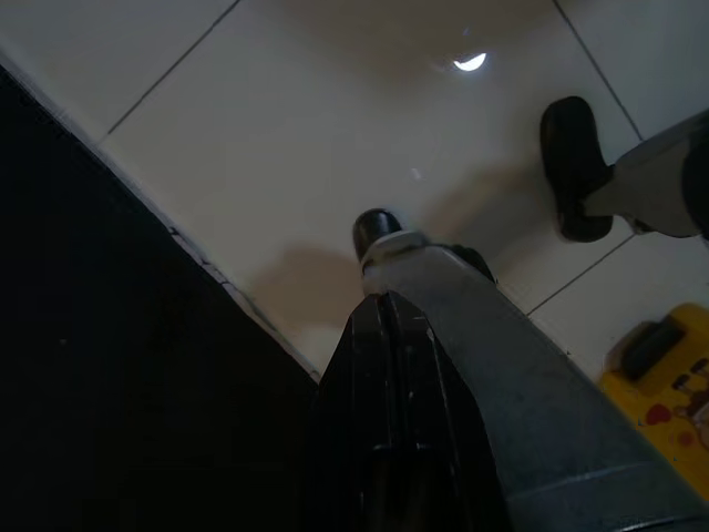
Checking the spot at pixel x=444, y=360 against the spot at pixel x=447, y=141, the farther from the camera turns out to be the spot at pixel x=447, y=141.
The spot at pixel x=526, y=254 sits 61.7cm from the camera.
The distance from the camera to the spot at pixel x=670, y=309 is 63.3cm.
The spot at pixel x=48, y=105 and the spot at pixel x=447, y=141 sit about 48.2cm from each other.
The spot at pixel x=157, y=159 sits 55.6cm from the camera.
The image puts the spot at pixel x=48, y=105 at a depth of 53.1cm.
